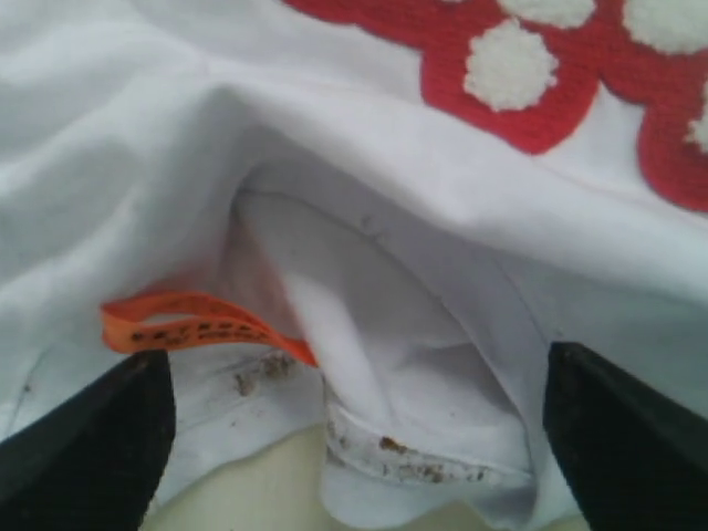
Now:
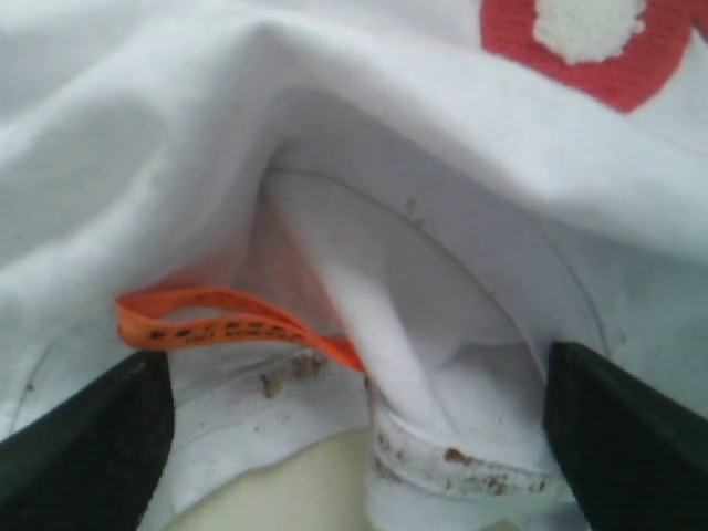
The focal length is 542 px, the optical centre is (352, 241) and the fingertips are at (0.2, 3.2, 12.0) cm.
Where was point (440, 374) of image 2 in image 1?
[395, 374]
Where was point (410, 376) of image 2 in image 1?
[358, 373]
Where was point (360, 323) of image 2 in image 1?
[314, 325]
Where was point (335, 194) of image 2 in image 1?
[299, 212]
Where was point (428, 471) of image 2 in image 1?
[366, 457]
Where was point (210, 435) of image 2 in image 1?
[191, 431]
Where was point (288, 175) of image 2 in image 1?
[256, 196]
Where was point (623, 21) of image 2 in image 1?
[540, 76]
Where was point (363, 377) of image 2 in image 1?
[320, 375]
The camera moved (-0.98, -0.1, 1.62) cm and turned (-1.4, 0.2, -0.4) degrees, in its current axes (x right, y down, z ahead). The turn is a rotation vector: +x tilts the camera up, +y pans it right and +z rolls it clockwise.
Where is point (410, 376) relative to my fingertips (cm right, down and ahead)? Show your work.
In image 1: (358, 373)
Lens distortion: small
Corrected for the turn = (358, 373) rotated by (1.4, -0.2, 0.4) degrees = (355, 359)
Parallax in x = 355 - 410 = -55 px
Pixels from centre = 355 - 352 = 3 px
Depth = (focal length * move right - pixels from centre * move ahead) / parallax = (542 * (-0.98) - 3 * 1.62) / (-55) = (-531.16 - 4.86) / (-55) = -536.02 / (-55) = 9.7 cm
Right of the camera = (x - centre x) * depth / focal length = (410 - 352) * 9.7 / 542 = 1.0 cm
Down from the camera = (y - centre y) * depth / focal length = (376 - 241) * 9.7 / 542 = 2.4 cm
From the fingertips = (right, down, depth) - fingertips = (1.0, 2.4, 9.7) - (0.2, 3.2, 12.0) = (0.8, -0.8, -2.3) cm
Would closing now pinch that exact spot? maybe
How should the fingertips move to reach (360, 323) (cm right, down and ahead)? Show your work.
In image 1: (314, 325)
Lens distortion: small
Corrected for the turn = (314, 325) rotated by (1.4, -0.2, 0.4) degrees = (312, 311)
Parallax in x = 312 - 360 = -48 px
Pixels from centre = 312 - 352 = -40 px
Depth = (focal length * move right - pixels from centre * move ahead) / parallax = (542 * (-0.98) - (-40) * 1.62) / (-48) = (-531.16 - (-64.8)) / (-48) = -466.36 / (-48) = 9.7 cm
Right of the camera = (x - centre x) * depth / focal length = (360 - 352) * 9.7 / 542 = 0.1 cm
Down from the camera = (y - centre y) * depth / focal length = (323 - 241) * 9.7 / 542 = 1.5 cm
From the fingertips = (right, down, depth) - fingertips = (0.1, 1.5, 9.7) - (0.2, 3.2, 12.0) = (-0.1, -1.7, -2.3) cm
Would closing now pinch that exact spot? no
